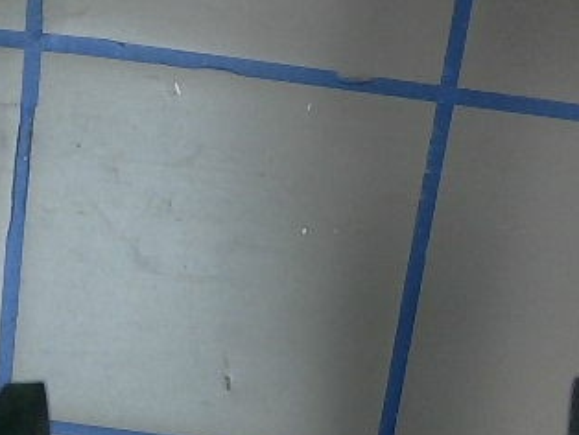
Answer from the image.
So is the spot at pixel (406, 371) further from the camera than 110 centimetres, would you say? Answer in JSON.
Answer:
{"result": false}
